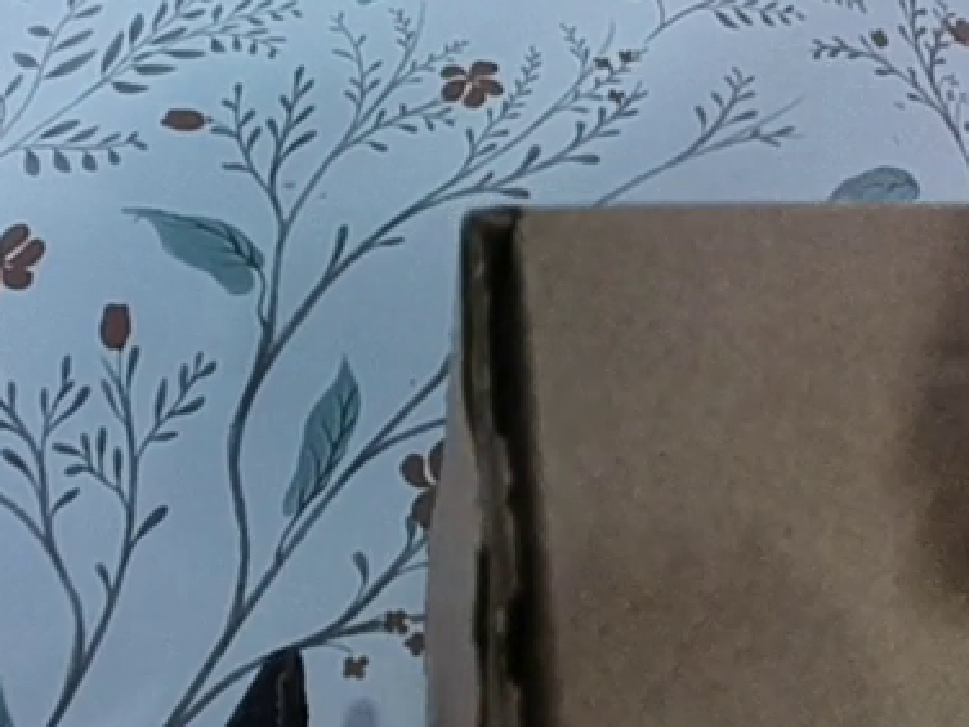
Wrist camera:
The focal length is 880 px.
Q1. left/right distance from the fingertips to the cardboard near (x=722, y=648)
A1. 1.8 cm to the right

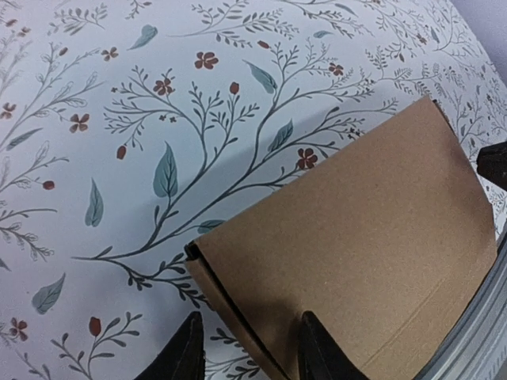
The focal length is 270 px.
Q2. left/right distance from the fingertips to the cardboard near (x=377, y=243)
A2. 5.7 cm to the right

